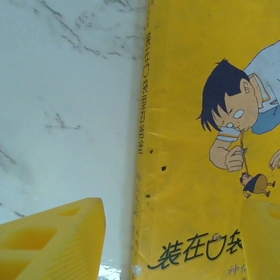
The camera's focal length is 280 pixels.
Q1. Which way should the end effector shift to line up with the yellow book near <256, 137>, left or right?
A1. Right.

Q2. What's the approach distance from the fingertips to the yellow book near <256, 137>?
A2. About 62 mm.

